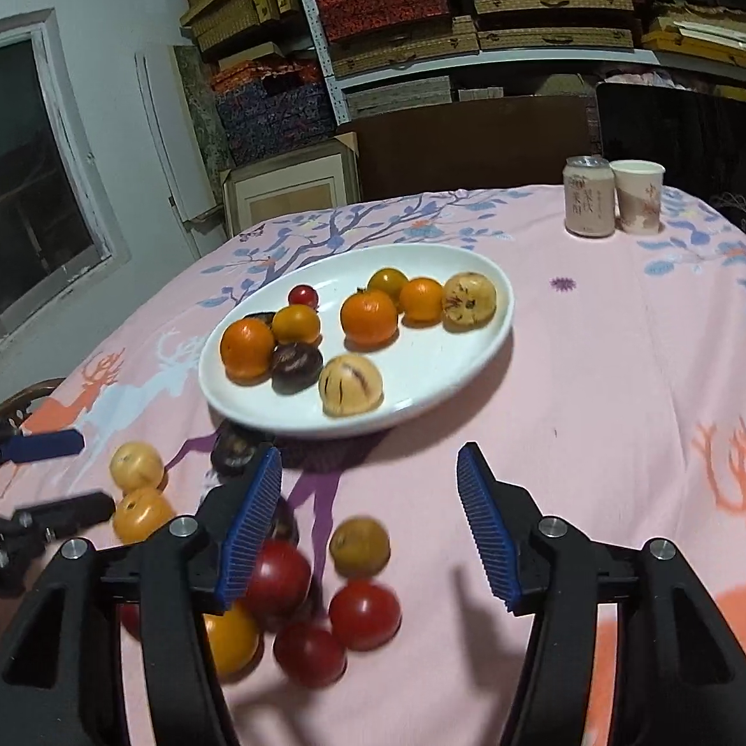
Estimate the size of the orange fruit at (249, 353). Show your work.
Actual span ≈ 4.8 cm
Edges: (238, 320), (257, 377)
Span in the image = √((257 - 238)² + (377 - 320)²) = 60 px
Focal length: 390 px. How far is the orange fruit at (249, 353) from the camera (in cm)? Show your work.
Distance = focal length × actual span / span in the image = 390 × 4.8 / 60 = 31.2 cm
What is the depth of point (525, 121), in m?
1.054
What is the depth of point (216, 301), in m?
0.484
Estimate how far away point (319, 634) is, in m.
0.128
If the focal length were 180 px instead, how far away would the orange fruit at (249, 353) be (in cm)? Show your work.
Distance = focal length × actual span / span in the image = 180 × 4.8 / 60 = 14.4 cm
